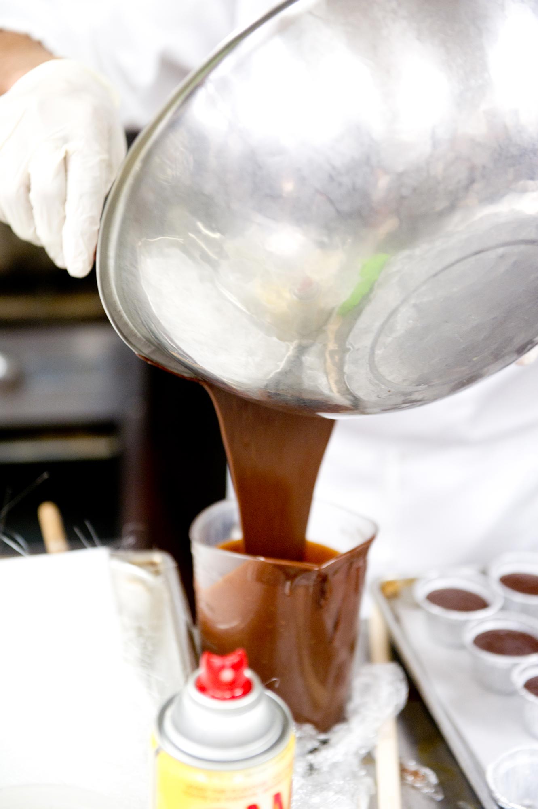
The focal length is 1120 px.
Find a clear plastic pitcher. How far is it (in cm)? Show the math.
Location: (286, 606)
Opposite edges: (224, 500), (341, 716)
Span in the image = sqrt((341 - 224)**2 + (716 - 500)**2) = 246 px
Actual span ~ 16.1 cm
Distance from the camera = focal length * actual span / span in the image = 1120 * 16.1 / 246 = 73.3 cm
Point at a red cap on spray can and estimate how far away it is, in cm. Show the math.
Location: (224, 675)
Opposite edges: (196, 678), (245, 673)
Span in the image = sqrt((245 - 196)**2 + (678 - 673)**2) = 49 px
Actual span ~ 2.5 cm
Distance from the camera = focal length * actual span / span in the image = 1120 * 2.5 / 49 = 57.1 cm
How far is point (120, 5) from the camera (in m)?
0.978
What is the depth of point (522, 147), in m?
0.559
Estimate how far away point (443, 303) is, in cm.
58.0
